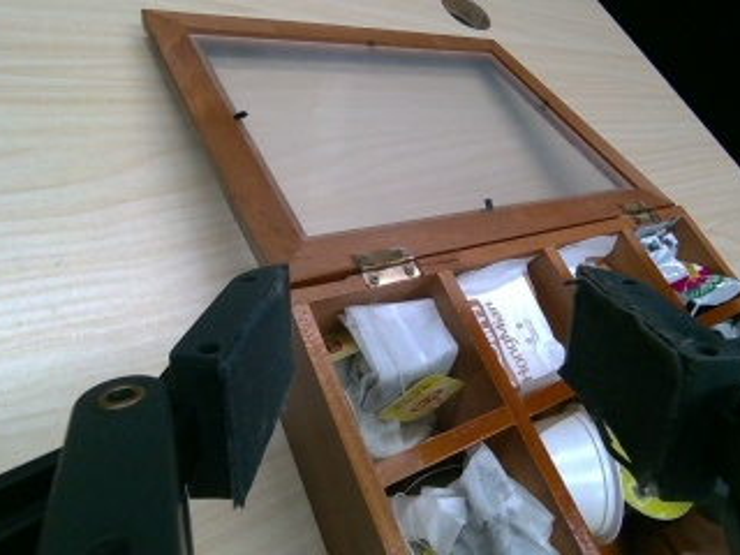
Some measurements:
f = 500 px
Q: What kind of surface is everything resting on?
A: A pale, wood-grain tabletop
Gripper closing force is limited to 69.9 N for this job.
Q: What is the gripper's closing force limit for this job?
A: 69.9 N
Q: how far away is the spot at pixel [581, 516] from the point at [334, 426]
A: 0.089 metres
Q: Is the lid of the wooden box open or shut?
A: Open
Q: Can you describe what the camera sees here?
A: A brown wooden box with a clear-windowed lid swung back sits on a light wood-grain table. Its compartments hold tea bags, small packets and round tubs or capsules. Two black gripper fingers reach in from the lower part of the view.
